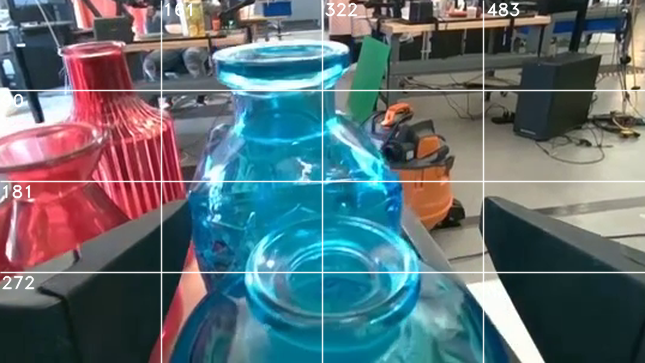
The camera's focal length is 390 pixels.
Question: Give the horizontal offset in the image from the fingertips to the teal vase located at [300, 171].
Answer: 1.1 centimetres left.

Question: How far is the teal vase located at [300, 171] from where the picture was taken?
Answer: Roughly 11.3 centimetres.

